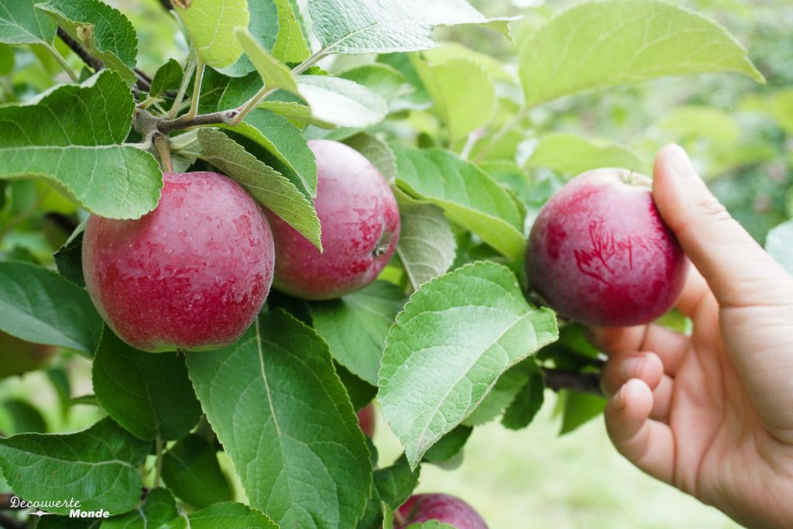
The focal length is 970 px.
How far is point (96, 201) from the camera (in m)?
0.327
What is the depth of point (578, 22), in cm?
51.9
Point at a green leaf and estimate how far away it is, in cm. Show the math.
Position in the image: (454, 350)
Edges: (391, 427), (515, 276)
Apparent span = sqrt((515 - 391)**2 + (427 - 276)**2) = 195 px
Actual span ~ 8.1 cm
Depth = focal length * actual span / apparent span = 970 * 8.1 / 195 = 40.3 cm
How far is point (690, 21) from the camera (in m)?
0.487
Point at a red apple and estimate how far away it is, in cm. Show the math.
Position in the image: (183, 266)
Edges: (97, 308), (266, 224)
Apparent span = sqrt((266 - 97)**2 + (308 - 224)**2) = 189 px
Actual span ~ 6.8 cm
Depth = focal length * actual span / apparent span = 970 * 6.8 / 189 = 34.9 cm
